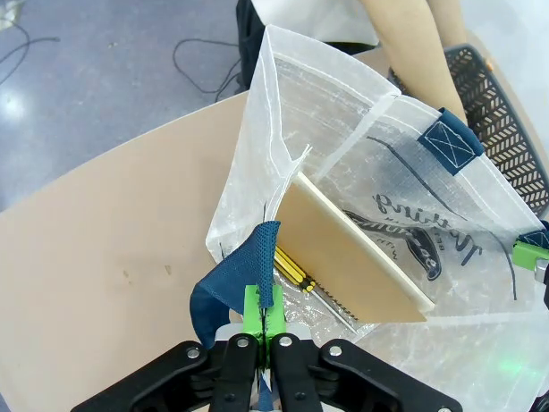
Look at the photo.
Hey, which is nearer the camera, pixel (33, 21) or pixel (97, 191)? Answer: pixel (97, 191)
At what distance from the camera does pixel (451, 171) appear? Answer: 21.5 cm
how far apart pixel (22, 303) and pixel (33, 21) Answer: 195.1 cm
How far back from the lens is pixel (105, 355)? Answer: 36.6 cm
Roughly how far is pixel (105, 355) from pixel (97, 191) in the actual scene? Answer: 22.9 cm
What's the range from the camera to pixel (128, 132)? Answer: 128.9 cm
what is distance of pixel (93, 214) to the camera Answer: 40.5 cm
